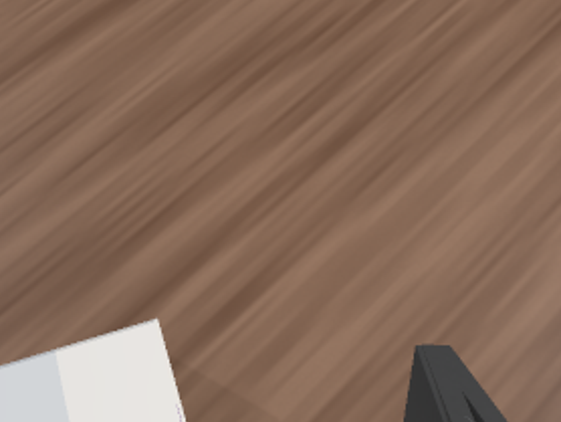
> what depth is the surface at <31, 227> at
~0.182 m
> In this picture, how far from the camera is the surface at <69, 307>?
~0.174 m
> Give me the direct distance from the surface at <69, 307> to the surface at <31, 227>.
~0.021 m
> How far apart are the surface at <31, 196> and the surface at <231, 45> in real space, point to point?
~0.062 m
